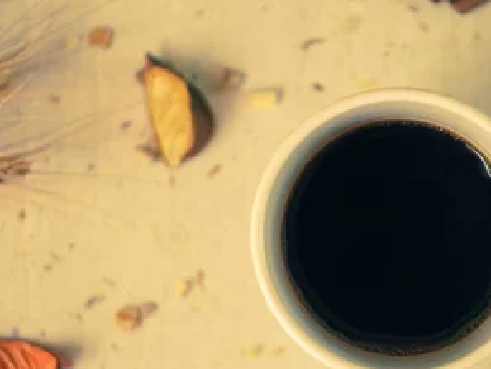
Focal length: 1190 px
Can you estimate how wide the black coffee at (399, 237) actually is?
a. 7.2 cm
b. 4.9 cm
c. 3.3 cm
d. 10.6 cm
a
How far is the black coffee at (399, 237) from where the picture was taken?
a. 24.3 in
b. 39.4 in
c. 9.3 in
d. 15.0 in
d
